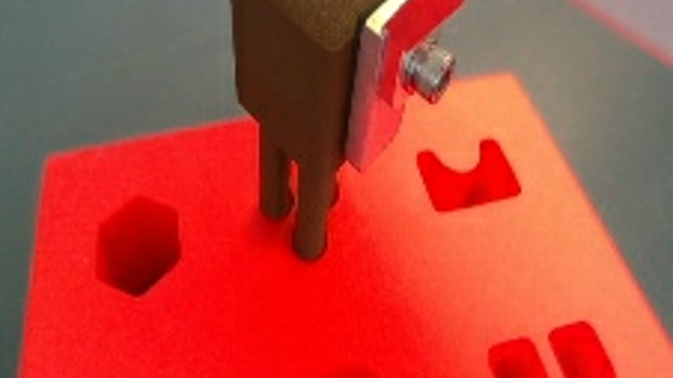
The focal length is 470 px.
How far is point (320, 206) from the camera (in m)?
0.154
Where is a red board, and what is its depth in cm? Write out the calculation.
Pixel: (504, 373)
Endpoints: (28, 316), (653, 316)
Apparent size = 653 - 28 = 625 px
True size ~ 23.3 cm
Depth = focal length * true size / apparent size = 470 * 23.3 / 625 = 17.5 cm
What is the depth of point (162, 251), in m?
0.214
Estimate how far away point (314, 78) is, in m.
0.117
